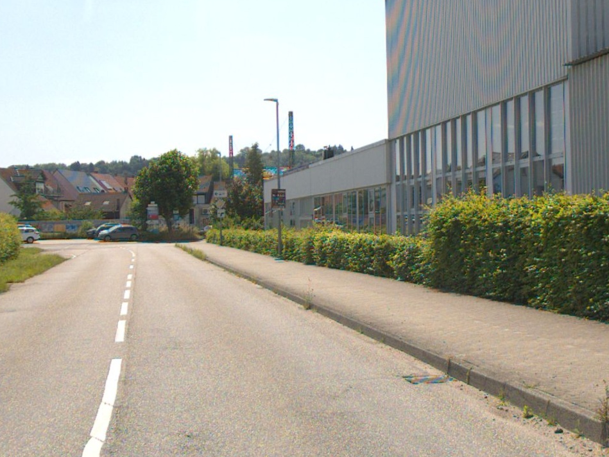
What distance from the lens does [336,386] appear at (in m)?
10.1

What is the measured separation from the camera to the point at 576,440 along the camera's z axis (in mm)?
7459

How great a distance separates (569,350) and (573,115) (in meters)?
11.4

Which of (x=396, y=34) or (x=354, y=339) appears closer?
(x=354, y=339)

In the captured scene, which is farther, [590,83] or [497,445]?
[590,83]

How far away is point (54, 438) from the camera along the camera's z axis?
25.2ft

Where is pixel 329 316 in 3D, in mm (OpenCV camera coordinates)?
(436, 1453, 18084)

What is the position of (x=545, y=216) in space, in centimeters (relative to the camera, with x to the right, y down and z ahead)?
(375, -18, 1603)

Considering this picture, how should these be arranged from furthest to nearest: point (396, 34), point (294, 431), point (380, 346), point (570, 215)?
point (396, 34) > point (570, 215) > point (380, 346) > point (294, 431)

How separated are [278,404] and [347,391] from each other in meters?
1.00

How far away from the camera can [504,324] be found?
1391 cm

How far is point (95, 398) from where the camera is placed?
9338mm

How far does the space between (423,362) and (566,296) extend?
4.20 m

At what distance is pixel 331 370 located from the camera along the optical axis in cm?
1138

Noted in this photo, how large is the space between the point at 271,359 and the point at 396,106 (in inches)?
999

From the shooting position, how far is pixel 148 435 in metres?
7.69

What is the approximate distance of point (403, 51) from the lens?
35.3m

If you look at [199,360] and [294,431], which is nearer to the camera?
[294,431]

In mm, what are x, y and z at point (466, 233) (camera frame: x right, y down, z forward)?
(3113, 91, 19822)

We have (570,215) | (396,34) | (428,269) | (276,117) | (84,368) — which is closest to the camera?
(84,368)

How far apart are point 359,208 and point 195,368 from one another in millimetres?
31863

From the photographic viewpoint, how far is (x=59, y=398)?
30.8 ft

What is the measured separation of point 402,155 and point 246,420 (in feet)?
93.1
